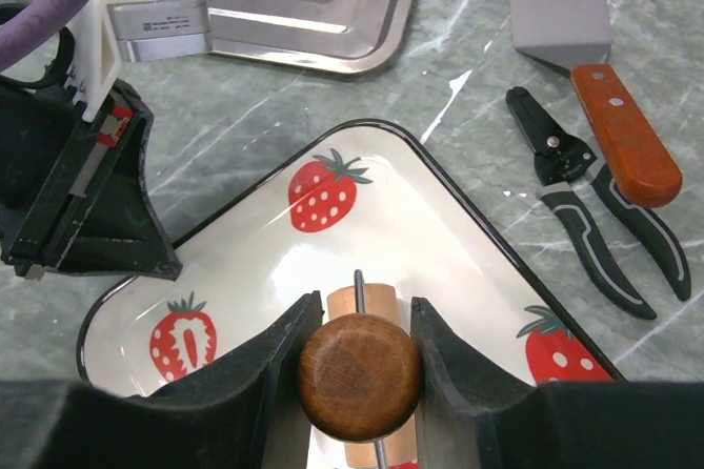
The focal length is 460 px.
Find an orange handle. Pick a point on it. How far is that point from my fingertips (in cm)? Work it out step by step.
Where the fingertips would meet: at (366, 307), depth ≈ 14.9 cm
Orange handle: at (624, 131), depth ≈ 22.9 cm
Forward = object depth - fingertip depth = 22.9 - 14.9 = 8.0 cm
Right of the fingertips ≈ 12.7 cm
Down from the fingertips ≈ -7.8 cm
Distance = sqrt(forward^2 + right^2 + down^2) = sqrt(8.0^2 + 12.7^2 + (-7.8)^2) = 16.9 cm
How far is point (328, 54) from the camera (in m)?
0.347
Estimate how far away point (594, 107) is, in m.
0.249
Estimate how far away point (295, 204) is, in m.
0.317
